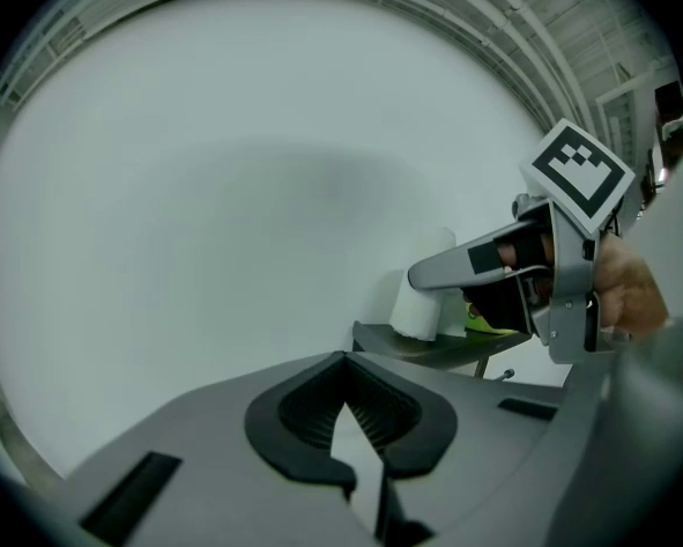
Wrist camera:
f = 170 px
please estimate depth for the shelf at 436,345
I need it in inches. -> approx. 5.2in
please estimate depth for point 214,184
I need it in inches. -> approx. 6.3in
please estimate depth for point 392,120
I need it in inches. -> approx. 8.5in
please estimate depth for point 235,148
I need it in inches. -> approx. 6.4in
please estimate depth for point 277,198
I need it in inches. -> approx. 7.0in
